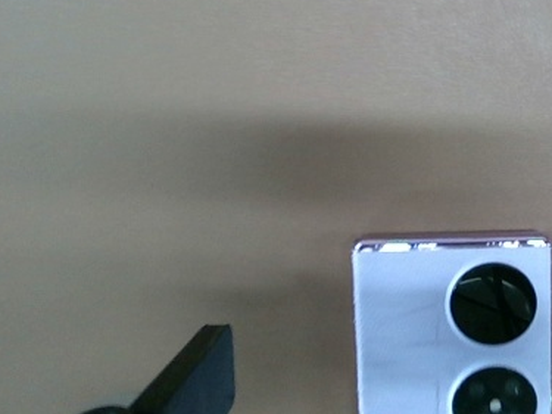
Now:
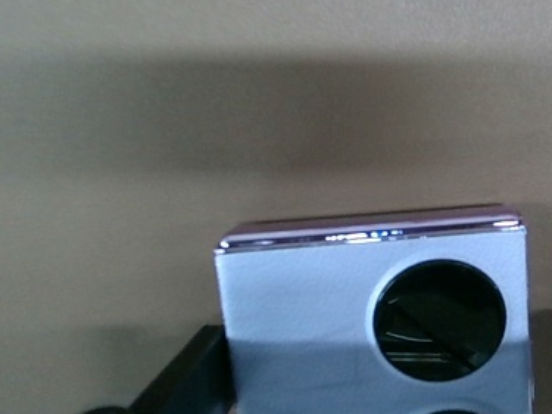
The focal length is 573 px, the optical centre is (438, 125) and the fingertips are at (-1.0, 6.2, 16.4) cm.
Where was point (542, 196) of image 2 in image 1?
out of view
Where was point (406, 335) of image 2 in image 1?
[470, 312]
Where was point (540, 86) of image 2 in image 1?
out of view
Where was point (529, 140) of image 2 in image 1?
out of view
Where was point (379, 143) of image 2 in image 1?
[456, 186]
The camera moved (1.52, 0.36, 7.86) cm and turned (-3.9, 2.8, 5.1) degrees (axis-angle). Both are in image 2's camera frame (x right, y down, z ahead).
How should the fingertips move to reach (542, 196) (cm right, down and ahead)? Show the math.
Match in image 1: out of view, so can't triangulate
Depth by eye: about 15.1 cm
Right of the camera = (x - centre x) * depth / focal length = (542 - 438) * 15.1 / 573 = 2.7 cm
Down from the camera = (y - centre y) * depth / focal length = (196 - 125) * 15.1 / 573 = 1.9 cm
Offset = (right, down, depth) - fingertips = (2.7, 1.9, 15.1) - (-1.0, 6.2, 16.4) = (3.7, -4.3, -1.3) cm
Between the fingers? no
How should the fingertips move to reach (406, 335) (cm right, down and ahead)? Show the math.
Match in image 1: (470, 312)
Lens distortion: small
Without the rotation = (470, 312) rotated by (3.9, -2.8, -5.1) degrees = (456, 267)
Parallax in y = 267 - 335 = -68 px
Pixels from centre = 267 - 125 = 142 px
Depth = (focal length * move down - pixels from centre * move ahead) / parallax = (573 * 0.36 - 142 * 7.86) / (-68) = (206.28 - 1116.12) / (-68) = -909.84 / (-68) = 13.4 cm
Right of the camera = (x - centre x) * depth / focal length = (406 - 438) * 13.4 / 573 = -0.7 cm
Down from the camera = (y - centre y) * depth / focal length = (335 - 125) * 13.4 / 573 = 4.9 cm
Offset = (right, down, depth) - fingertips = (-0.7, 4.9, 13.4) - (-1.0, 6.2, 16.4) = (0.3, -1.3, -3.0) cm
Between the fingers? maybe
